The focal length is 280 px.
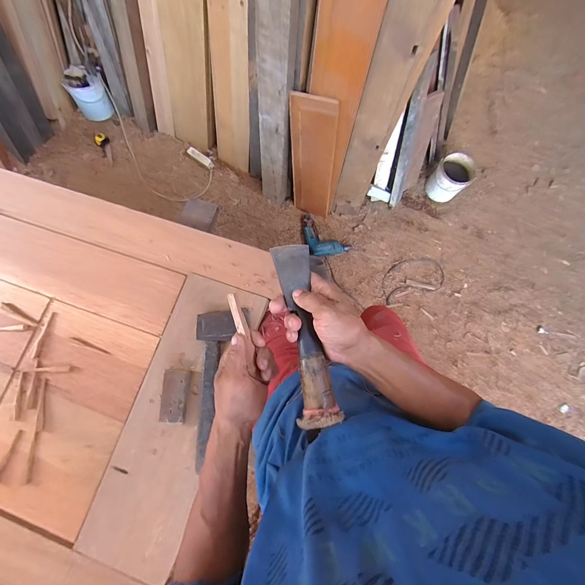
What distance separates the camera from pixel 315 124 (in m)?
1.03

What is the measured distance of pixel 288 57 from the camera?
852 millimetres

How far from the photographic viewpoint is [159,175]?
1.52 metres

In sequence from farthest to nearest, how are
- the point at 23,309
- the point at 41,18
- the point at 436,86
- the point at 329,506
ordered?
the point at 41,18, the point at 436,86, the point at 23,309, the point at 329,506

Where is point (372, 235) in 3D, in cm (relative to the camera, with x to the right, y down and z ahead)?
(42.4, -30.1, 147.6)

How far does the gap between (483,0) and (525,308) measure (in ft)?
4.39

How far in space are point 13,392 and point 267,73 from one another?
1.14 meters

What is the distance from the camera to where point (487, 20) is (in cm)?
155.6

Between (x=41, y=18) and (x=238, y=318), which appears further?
(x=41, y=18)

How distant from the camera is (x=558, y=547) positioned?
0.18 meters

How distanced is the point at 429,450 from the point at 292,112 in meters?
1.10

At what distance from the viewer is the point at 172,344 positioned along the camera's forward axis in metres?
0.64

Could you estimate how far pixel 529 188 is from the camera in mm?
1569

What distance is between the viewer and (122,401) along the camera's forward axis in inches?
24.12

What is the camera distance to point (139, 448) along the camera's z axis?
1.937 ft

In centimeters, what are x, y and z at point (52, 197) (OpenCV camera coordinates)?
(-63.1, -25.0, 73.5)

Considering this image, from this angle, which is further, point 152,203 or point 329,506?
point 152,203

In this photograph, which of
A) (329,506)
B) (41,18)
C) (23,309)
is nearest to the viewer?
(329,506)

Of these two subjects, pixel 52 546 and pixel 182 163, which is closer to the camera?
pixel 52 546

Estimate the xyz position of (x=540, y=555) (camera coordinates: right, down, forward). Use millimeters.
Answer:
(158, 168, 177)

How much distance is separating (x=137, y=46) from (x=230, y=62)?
50.1 centimetres

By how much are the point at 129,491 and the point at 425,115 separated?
1.64 m

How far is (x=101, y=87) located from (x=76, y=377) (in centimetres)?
166.6
